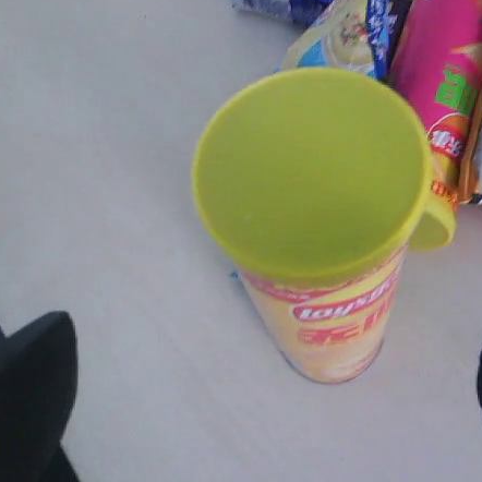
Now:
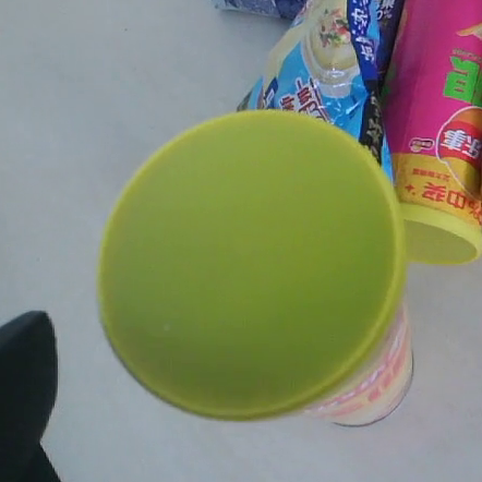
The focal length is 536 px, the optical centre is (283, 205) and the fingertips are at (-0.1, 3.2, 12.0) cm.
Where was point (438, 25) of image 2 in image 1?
[435, 42]
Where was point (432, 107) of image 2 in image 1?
[425, 110]
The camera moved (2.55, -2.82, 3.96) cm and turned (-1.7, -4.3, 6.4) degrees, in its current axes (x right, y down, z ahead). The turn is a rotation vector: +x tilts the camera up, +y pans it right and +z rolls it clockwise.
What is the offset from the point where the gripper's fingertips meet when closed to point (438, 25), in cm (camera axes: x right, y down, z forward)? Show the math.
Match in image 1: (435, 42)
Lens distortion: small
With the camera's turn undone = (435, 42) rotated by (1.7, 4.3, -6.4) degrees = (460, 2)
Disparity in y = 2 - 25 = -23 px
Pixels from centre = 2 - 205 = -203 px
Depth = (focal length * move down - pixels from centre * move ahead) / disparity = (536 * (-2.82) - (-203) * 3.96) / (-23) = (-1511.52 - (-803.88)) / (-23) = -707.64 / (-23) = 30.8 cm
Right of the camera = (x - centre x) * depth / focal length = (438 - 283) * 30.8 / 536 = 8.9 cm
Down from the camera = (y - centre y) * depth / focal length = (25 - 205) * 30.8 / 536 = -10.3 cm
From the fingertips = (right, down, depth) - fingertips = (8.9, -10.3, 30.8) - (-0.1, 3.2, 12.0) = (9.0, -13.5, 18.8) cm
Would the fingertips close on that exact spot? no
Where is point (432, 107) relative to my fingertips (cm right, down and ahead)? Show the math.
Match in image 1: (425, 110)
Lens distortion: small
With the camera's turn undone = (425, 110) rotated by (1.7, 4.3, -6.4) degrees = (457, 73)
Disparity in y = 73 - 107 = -34 px
Pixels from centre = 73 - 205 = -132 px
Depth = (focal length * move down - pixels from centre * move ahead) / disparity = (536 * (-2.82) - (-132) * 3.96) / (-34) = (-1511.52 - (-522.72)) / (-34) = -988.8 / (-34) = 29.1 cm
Right of the camera = (x - centre x) * depth / focal length = (432 - 283) * 29.1 / 536 = 8.1 cm
Down from the camera = (y - centre y) * depth / focal length = (107 - 205) * 29.1 / 536 = -5.3 cm
From the fingertips = (right, down, depth) - fingertips = (8.1, -5.3, 29.1) - (-0.1, 3.2, 12.0) = (8.2, -8.5, 17.1) cm
Would the fingertips close on that exact spot? no
